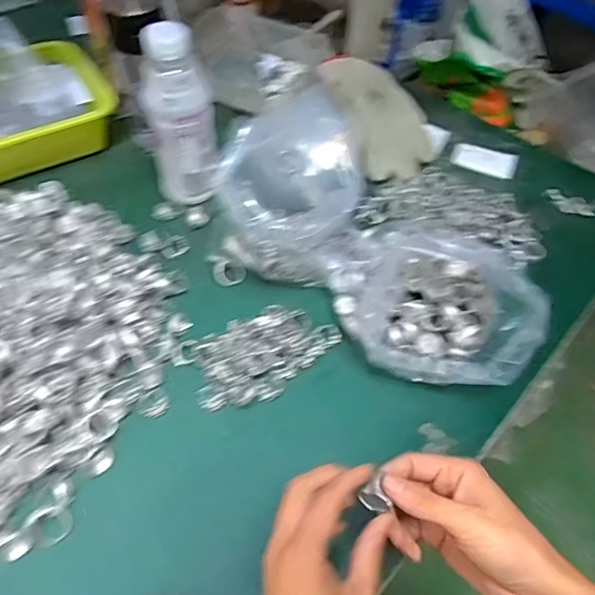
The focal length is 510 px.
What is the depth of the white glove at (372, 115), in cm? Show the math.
Edges: (351, 56), (407, 177)
Physical size ≈ 17.9 cm
Apparent size = sqrt((407 - 351)^2 + (177 - 56)^2) = 133 px
Distance from the camera = focal length * physical size / apparent size = 510 * 17.9 / 133 = 68.6 cm
